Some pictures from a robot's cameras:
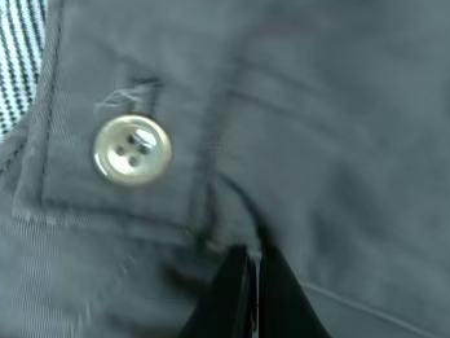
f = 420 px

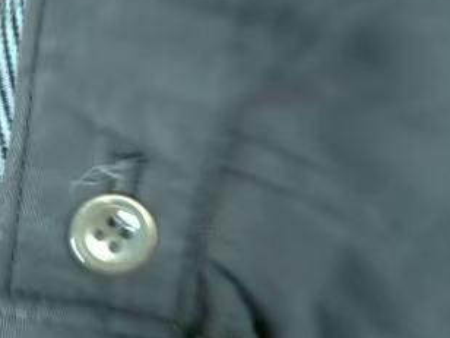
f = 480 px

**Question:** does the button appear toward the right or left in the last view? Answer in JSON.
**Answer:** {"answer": "left"}

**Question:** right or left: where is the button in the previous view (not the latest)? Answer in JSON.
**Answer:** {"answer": "left"}

